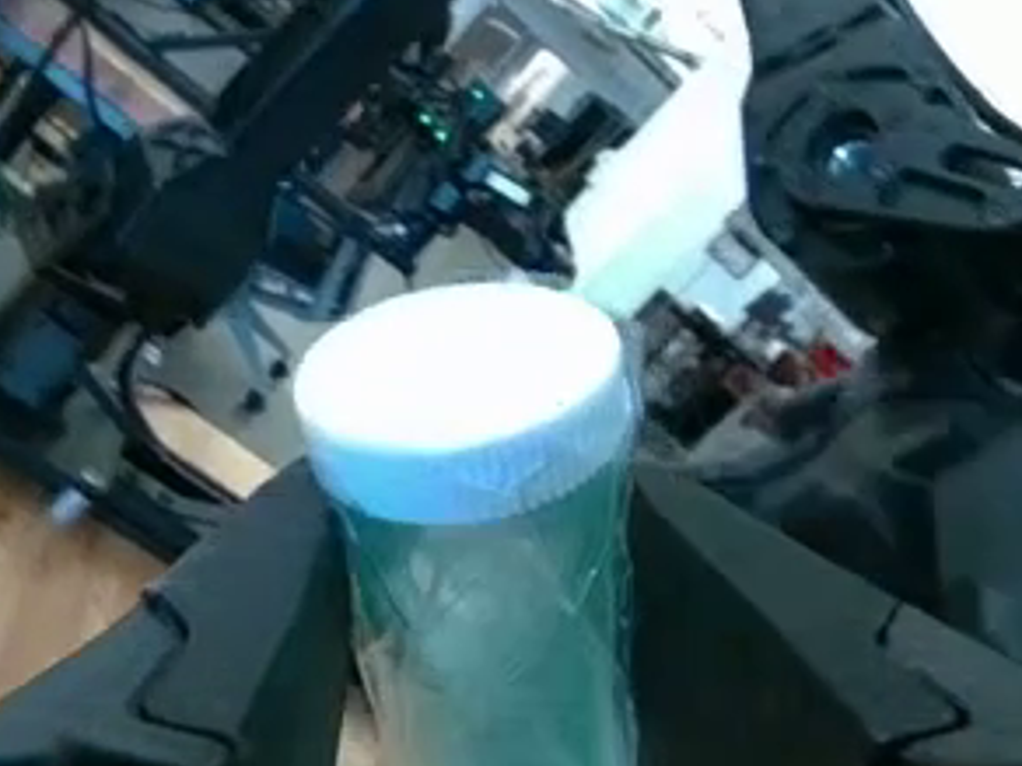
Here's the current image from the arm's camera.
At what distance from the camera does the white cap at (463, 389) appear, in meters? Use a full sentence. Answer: Looking through the camera, the white cap at (463, 389) is about 0.096m away.
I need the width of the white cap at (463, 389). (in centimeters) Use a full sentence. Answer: The width of the white cap at (463, 389) is 2.7cm.
